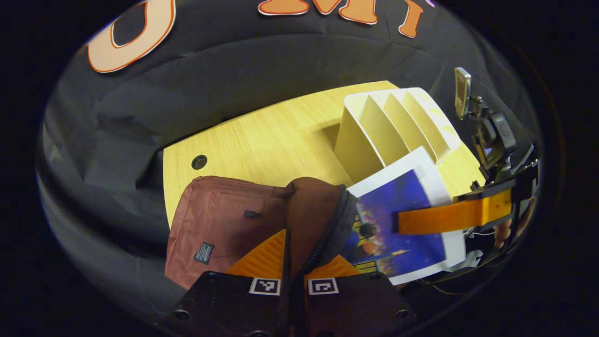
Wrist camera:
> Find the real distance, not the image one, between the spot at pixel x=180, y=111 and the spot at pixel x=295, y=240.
Roughly 493 millimeters.
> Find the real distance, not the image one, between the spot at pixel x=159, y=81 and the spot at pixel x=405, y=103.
Roughly 651 millimeters.
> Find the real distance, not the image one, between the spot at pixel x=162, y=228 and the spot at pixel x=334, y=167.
Roughly 591 millimeters.
